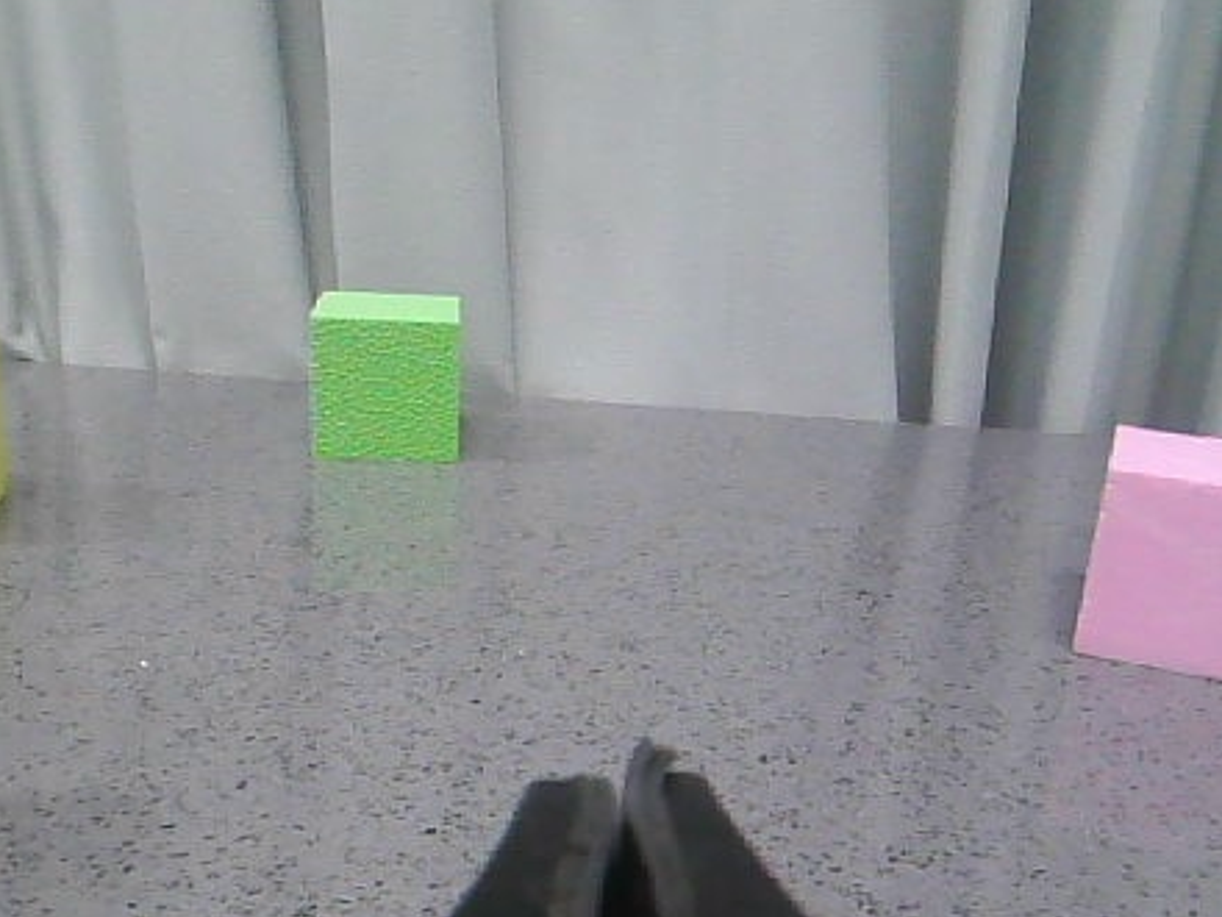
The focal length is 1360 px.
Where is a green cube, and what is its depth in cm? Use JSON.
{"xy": [384, 368], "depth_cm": 55.9}
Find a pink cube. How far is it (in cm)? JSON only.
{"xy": [1212, 543], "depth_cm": 39.7}
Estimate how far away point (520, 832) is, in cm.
10.7
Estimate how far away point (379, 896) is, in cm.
28.2
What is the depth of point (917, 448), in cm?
64.5
